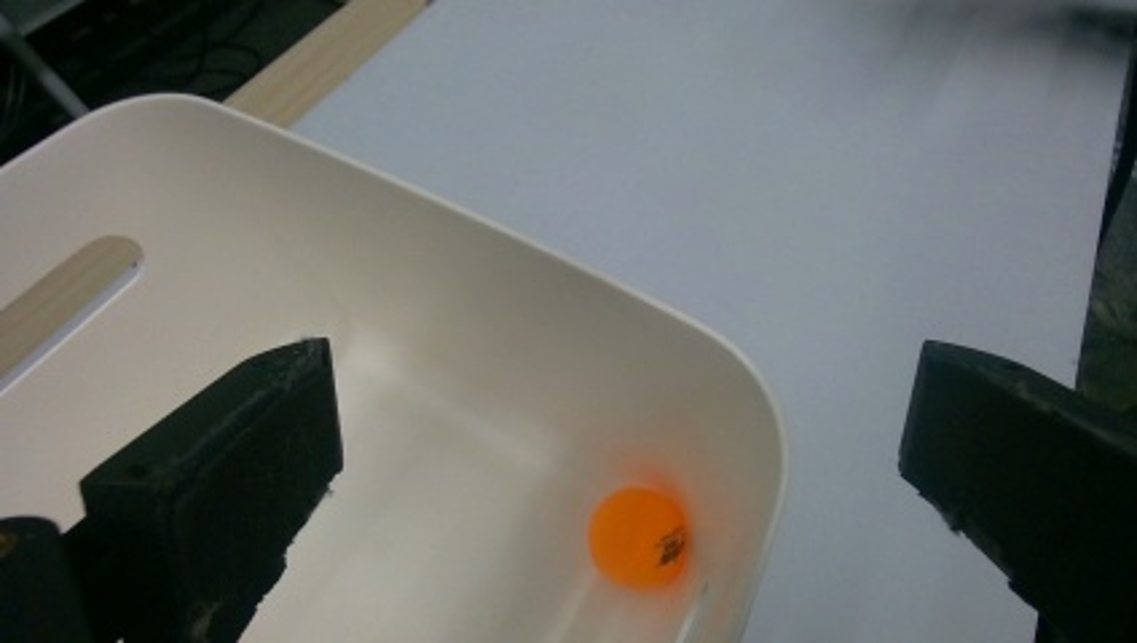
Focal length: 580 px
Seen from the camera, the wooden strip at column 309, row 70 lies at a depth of 19.4 inches.
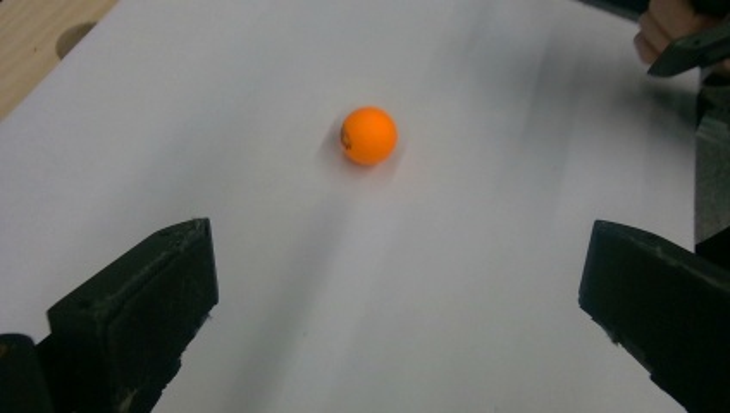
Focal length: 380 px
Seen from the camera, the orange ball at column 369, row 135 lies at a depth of 9.9 inches.
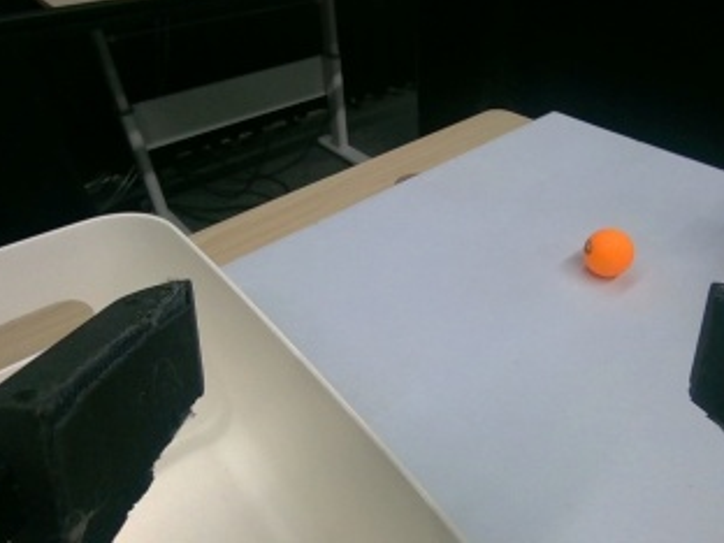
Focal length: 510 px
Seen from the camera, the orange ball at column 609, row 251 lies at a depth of 16.2 inches.
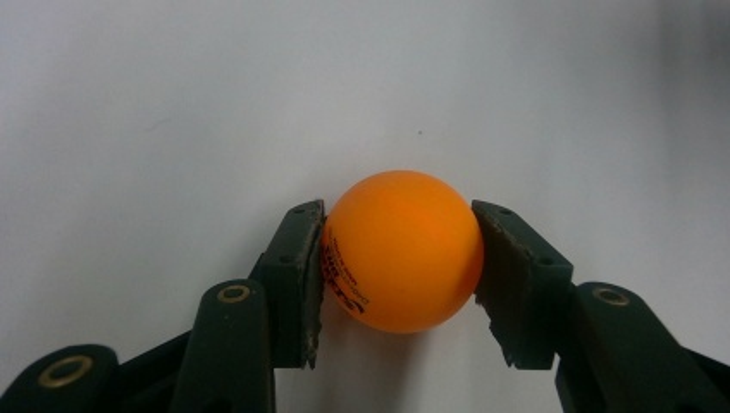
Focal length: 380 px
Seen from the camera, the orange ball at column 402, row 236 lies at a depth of 2.8 inches.
